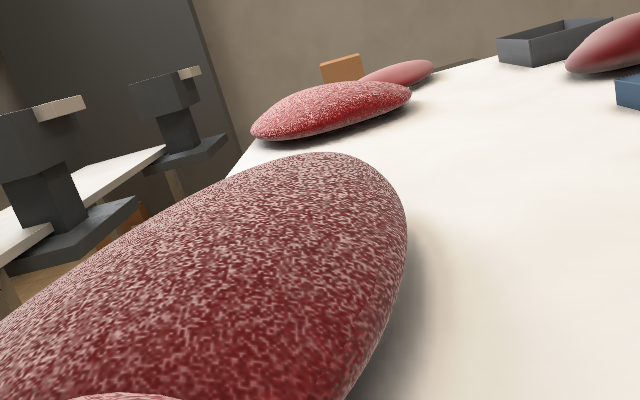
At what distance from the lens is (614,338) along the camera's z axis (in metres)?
0.39

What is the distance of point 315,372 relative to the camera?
0.33 metres

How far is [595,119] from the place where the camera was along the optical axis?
0.92 metres

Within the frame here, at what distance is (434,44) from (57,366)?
4827 mm

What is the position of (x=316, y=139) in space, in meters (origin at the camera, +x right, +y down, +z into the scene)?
(-0.010, -0.176, 1.486)

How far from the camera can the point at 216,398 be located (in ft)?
0.99

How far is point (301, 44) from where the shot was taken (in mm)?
4765

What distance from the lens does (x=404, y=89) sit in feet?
4.90

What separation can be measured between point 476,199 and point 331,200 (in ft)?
0.95

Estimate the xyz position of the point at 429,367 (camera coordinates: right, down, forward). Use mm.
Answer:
(88, 135, 412)

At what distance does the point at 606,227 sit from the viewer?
54.5 cm

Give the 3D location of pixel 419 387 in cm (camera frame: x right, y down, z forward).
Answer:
(7.7, 14.4, 39.3)

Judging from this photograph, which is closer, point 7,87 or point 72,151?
point 72,151

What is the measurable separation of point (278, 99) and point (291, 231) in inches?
181.25

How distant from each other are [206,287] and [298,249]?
8.6 cm

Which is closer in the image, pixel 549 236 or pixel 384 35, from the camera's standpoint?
pixel 549 236

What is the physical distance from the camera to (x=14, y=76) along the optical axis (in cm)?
446.2

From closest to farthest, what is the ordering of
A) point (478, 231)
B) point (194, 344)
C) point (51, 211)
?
point (194, 344), point (478, 231), point (51, 211)

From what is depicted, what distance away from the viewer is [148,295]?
374 millimetres

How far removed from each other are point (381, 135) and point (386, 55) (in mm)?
3707

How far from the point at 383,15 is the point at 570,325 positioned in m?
4.63

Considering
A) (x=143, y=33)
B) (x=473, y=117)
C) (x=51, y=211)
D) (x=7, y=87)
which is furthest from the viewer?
(x=7, y=87)

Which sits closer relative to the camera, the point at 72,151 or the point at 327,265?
the point at 327,265
